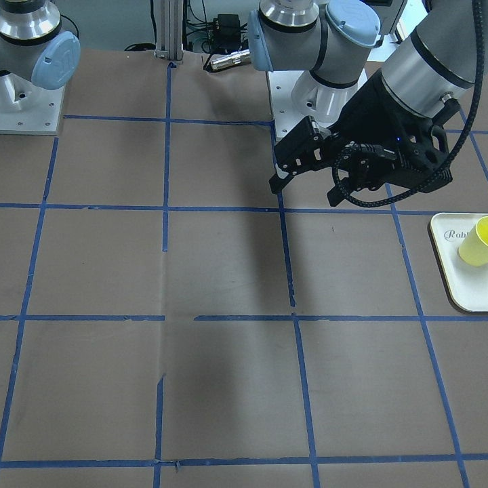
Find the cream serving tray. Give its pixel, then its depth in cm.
(486, 287), 90.7 cm
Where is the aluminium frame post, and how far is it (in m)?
(169, 13), 1.093 m
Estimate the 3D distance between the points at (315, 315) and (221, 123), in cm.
49.7
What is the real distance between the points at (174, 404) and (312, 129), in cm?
50.5
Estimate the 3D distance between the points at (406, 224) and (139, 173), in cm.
56.7
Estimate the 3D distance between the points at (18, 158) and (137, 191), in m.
0.276
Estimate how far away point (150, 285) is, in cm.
87.8
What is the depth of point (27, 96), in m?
1.066
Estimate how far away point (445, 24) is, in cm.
39.6
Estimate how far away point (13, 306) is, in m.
0.847
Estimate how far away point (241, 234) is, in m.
0.947
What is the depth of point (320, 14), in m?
0.923
